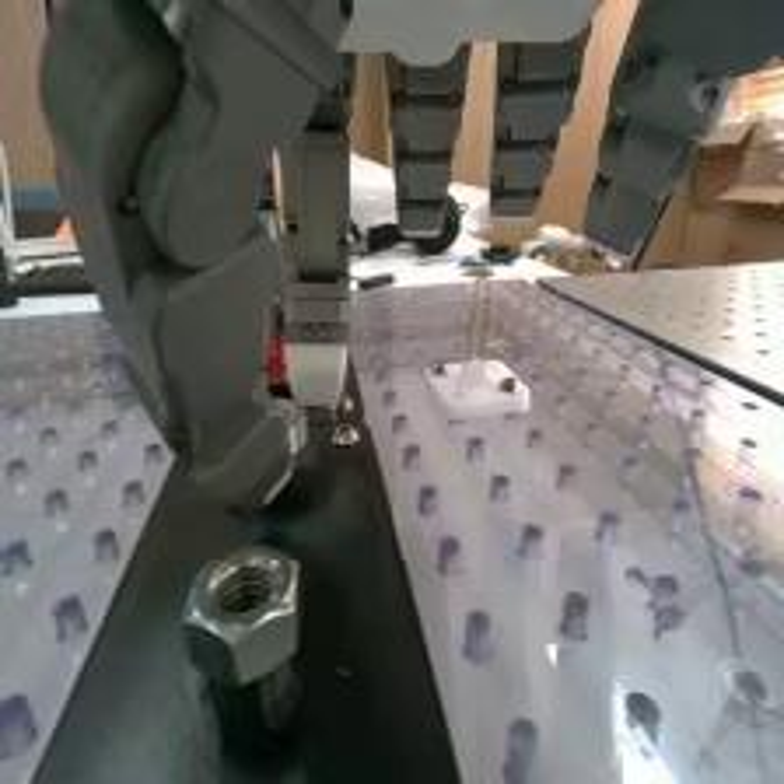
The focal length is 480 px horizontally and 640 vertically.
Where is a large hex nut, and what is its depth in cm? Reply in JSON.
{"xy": [239, 621], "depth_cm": 7.8}
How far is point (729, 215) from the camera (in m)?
2.571
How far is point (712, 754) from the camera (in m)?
0.085
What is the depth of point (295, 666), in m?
0.090
